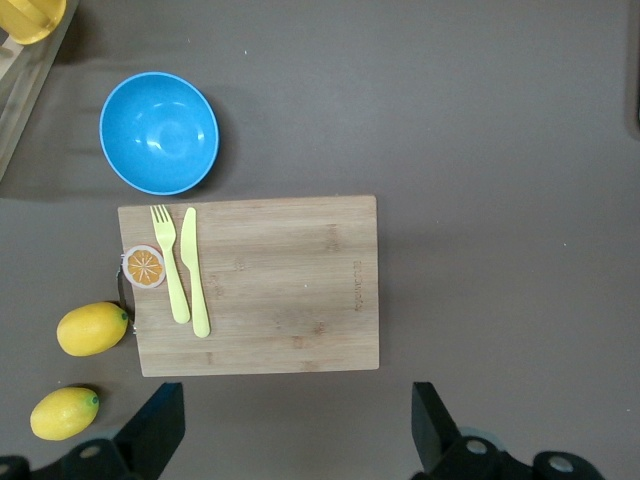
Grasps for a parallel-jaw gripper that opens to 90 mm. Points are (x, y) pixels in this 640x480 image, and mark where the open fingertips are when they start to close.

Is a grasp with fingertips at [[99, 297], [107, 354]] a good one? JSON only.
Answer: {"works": true}

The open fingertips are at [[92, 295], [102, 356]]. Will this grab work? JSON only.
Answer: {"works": true}

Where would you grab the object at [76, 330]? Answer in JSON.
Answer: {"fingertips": [[75, 299], [117, 351]]}

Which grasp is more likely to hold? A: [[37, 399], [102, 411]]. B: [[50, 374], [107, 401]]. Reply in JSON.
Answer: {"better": "A", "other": "slips"}

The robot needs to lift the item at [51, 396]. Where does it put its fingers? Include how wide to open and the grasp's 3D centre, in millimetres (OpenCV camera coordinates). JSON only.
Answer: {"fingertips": [[45, 387], [94, 430]], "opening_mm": 88, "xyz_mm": [-346, 226, 525]}

